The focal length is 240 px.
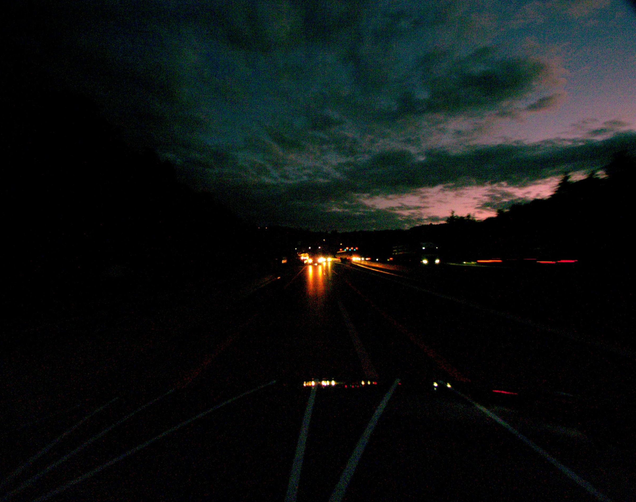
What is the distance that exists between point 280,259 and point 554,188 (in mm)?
54478

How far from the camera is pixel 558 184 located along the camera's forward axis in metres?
38.3

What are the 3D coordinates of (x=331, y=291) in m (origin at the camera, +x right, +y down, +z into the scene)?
(0.67, 1.93, 11.43)

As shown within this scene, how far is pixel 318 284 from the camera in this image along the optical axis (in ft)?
46.9

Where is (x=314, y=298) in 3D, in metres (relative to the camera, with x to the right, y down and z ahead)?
(-0.12, 1.89, 9.37)

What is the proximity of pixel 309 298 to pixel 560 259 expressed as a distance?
30.9m

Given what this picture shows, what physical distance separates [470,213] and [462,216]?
15.3 feet

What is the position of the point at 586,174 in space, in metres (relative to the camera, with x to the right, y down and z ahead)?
(41.56, -11.76, 37.84)

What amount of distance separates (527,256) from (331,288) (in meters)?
30.9

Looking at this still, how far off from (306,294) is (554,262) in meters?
31.0

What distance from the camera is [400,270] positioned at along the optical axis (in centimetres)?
1652

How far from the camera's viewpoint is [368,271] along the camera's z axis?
23.9 m

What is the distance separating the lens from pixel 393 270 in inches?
714

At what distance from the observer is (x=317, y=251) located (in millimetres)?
48297

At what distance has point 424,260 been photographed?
130 feet

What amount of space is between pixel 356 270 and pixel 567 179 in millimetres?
38754

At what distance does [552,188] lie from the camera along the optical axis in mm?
39299

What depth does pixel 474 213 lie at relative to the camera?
70.3m
